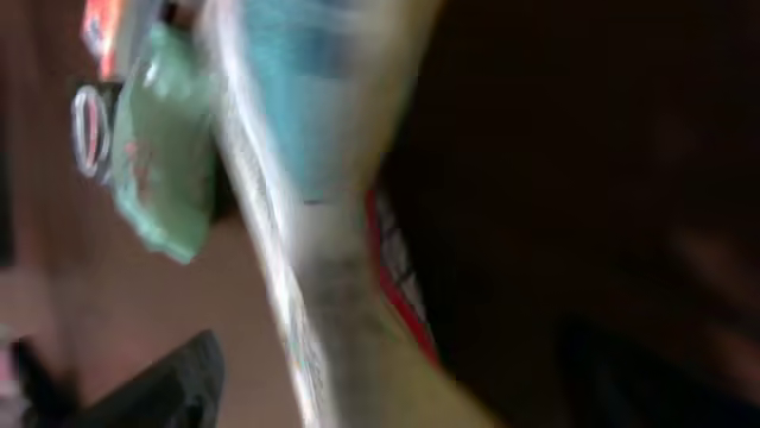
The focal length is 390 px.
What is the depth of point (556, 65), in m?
0.108
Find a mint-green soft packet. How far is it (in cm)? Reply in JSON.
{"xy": [162, 150], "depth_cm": 18.4}
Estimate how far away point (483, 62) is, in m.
0.119
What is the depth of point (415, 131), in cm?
13.7
